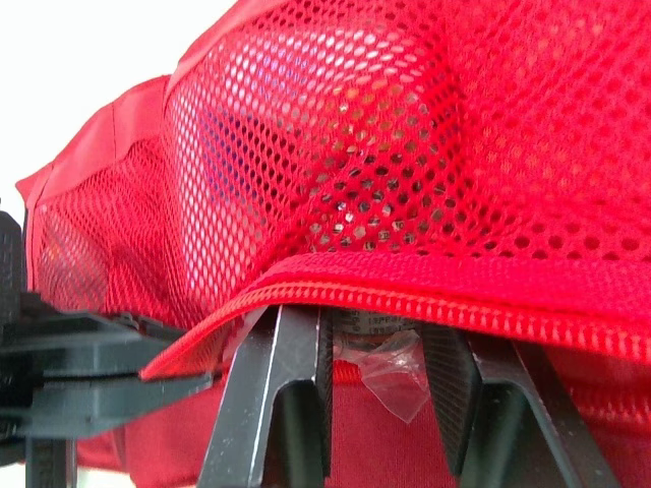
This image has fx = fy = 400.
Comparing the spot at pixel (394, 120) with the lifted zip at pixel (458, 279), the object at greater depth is the spot at pixel (394, 120).
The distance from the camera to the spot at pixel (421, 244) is 8.5 centimeters.
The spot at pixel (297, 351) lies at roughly 6.2 centimeters from the camera.
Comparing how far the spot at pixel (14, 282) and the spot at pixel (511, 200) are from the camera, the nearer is the spot at pixel (511, 200).
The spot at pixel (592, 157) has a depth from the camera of 7.3 centimeters.
